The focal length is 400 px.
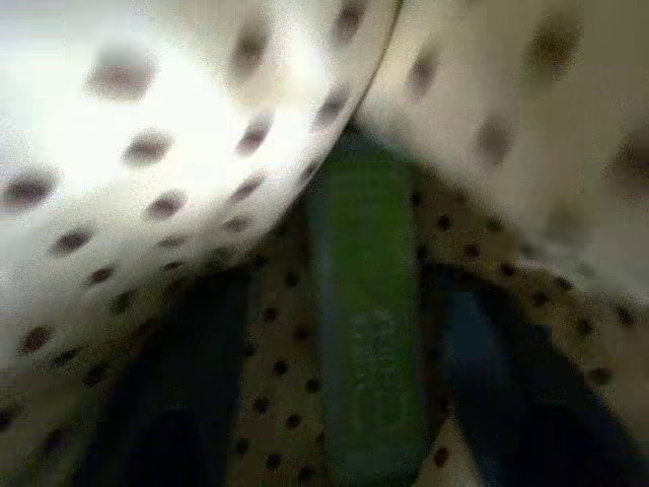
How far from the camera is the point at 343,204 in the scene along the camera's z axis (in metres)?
0.086

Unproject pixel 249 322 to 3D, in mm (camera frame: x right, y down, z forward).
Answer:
(-15, 17, 87)

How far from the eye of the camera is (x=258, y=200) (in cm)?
7.5

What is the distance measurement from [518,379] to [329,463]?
50 mm

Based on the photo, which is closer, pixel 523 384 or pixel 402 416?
pixel 523 384

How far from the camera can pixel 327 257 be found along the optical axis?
88 mm

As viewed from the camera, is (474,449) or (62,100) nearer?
(62,100)

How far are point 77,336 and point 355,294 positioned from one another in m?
0.054

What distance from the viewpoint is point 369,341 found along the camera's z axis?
9.0 centimetres

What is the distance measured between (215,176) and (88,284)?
0.084 ft

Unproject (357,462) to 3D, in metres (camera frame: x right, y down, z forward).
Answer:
(0.009, 0.050, 0.090)

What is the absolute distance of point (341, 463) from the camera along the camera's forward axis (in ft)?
0.297

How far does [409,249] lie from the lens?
0.295ft

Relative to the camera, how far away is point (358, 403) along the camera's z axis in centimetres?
8.9

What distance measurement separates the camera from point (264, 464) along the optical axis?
0.290 feet

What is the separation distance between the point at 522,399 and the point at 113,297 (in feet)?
0.223

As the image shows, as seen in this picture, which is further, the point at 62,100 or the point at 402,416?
the point at 402,416

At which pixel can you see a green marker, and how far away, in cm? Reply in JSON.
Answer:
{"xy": [367, 335], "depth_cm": 9.0}
